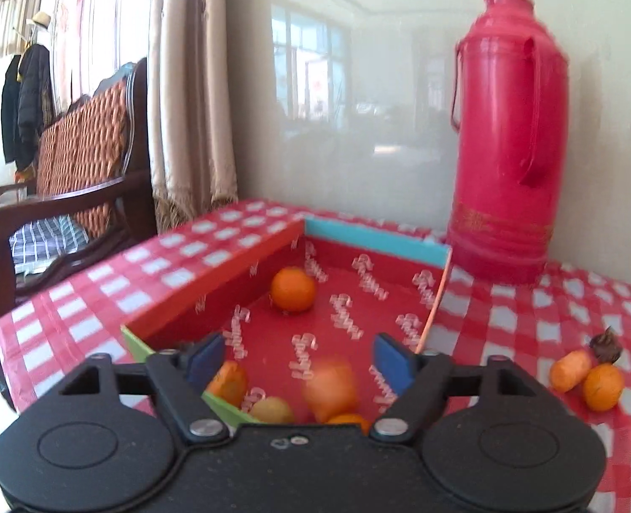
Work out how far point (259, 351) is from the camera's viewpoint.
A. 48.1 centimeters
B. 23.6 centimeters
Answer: B
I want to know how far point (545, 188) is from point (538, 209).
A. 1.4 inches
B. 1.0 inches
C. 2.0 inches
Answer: B
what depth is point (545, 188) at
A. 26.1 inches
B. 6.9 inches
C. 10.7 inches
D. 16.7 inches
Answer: C
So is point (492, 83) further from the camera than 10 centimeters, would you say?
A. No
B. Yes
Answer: B
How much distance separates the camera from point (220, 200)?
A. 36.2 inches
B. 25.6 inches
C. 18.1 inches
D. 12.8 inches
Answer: B
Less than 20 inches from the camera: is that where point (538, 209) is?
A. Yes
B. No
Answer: A
